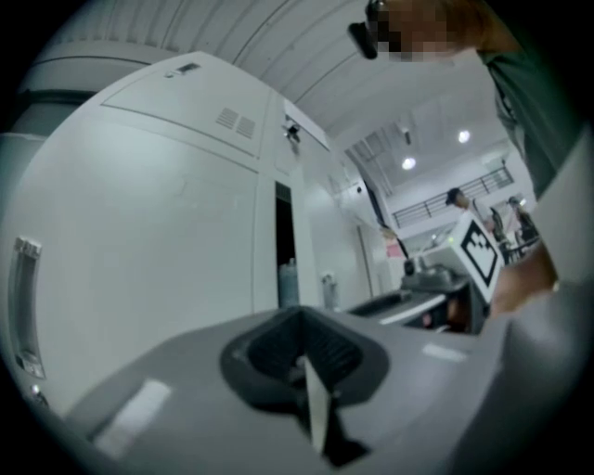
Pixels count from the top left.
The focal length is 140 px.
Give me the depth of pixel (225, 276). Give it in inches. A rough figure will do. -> 5 inches
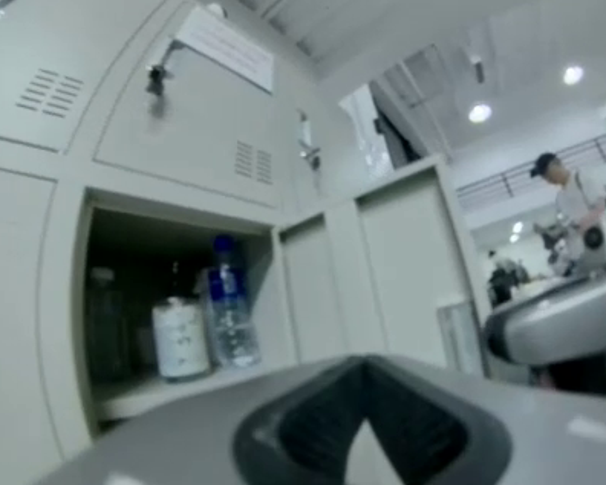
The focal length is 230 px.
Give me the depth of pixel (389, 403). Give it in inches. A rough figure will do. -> 3 inches
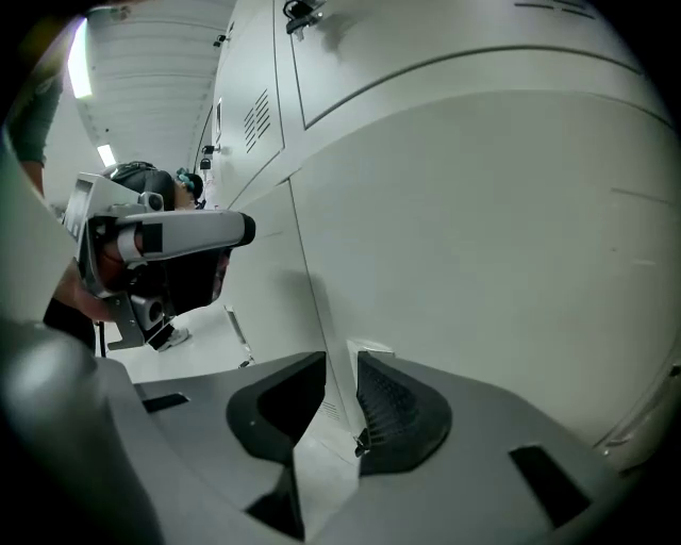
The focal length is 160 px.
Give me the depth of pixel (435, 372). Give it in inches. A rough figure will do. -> 3 inches
